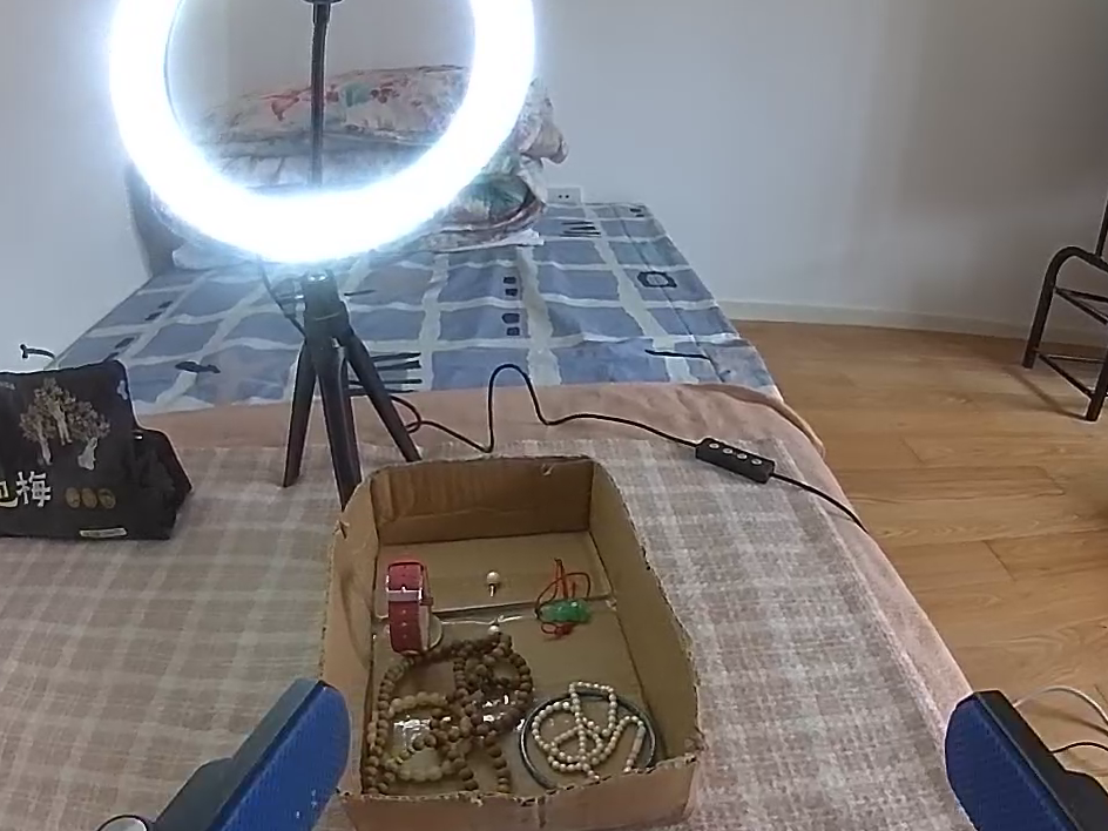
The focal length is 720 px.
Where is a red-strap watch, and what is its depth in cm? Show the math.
Pixel: (410, 600)
Endpoints: (405, 560), (412, 652)
Size in the image = √((412 - 405)² + (652 - 560)²) = 92 px
Actual size ≈ 5.1 cm
Depth = focal length × actual size / size in the image = 720 × 5.1 / 92 = 39.9 cm
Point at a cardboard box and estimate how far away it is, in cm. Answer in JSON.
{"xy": [468, 520], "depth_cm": 50.1}
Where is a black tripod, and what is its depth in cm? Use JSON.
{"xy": [331, 345], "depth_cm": 46.0}
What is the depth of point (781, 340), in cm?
180.2
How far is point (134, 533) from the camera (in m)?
0.463
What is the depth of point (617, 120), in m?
1.585
